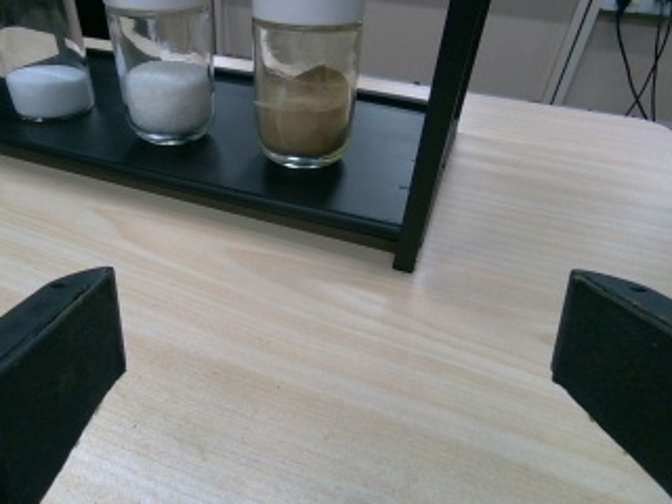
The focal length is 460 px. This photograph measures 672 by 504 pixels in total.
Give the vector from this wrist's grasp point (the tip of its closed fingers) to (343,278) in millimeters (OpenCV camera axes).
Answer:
(5, 6, 105)

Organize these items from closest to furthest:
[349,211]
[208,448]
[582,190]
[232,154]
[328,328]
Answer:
[208,448] < [328,328] < [349,211] < [232,154] < [582,190]

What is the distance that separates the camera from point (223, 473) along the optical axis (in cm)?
13.6

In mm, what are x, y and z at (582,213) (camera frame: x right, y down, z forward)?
(149, -24, 292)

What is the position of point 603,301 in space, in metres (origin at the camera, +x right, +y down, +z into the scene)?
(0.048, 0.009, 0.086)

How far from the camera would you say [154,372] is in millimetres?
162

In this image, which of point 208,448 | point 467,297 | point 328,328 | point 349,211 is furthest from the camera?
point 349,211

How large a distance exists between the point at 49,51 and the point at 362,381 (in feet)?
0.961

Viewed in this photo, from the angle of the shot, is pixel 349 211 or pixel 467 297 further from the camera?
pixel 349 211

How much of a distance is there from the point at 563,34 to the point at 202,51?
58.42 inches

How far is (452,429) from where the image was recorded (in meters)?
0.158

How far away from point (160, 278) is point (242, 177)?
0.088 meters

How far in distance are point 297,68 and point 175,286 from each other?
12.8 centimetres

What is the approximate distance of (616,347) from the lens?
0.084 metres

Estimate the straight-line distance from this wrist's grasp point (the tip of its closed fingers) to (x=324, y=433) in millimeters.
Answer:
66

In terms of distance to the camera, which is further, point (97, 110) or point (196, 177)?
point (97, 110)

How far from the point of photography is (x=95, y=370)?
6.7cm

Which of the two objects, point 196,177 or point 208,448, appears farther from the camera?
point 196,177

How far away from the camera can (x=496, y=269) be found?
0.770 ft

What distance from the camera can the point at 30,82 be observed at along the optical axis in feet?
0.951

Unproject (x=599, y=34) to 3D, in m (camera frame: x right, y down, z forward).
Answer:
(0.760, -0.632, 1.392)

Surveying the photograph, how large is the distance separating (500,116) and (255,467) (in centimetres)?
38.8

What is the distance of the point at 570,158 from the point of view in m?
0.359

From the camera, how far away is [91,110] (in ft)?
1.084

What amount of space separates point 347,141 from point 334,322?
0.129m

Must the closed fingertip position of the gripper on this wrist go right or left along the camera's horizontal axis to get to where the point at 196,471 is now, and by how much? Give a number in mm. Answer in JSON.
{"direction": "left", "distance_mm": 41}

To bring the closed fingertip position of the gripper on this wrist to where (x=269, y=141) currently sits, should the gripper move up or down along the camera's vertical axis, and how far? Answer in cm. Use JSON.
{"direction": "up", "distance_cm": 7.1}
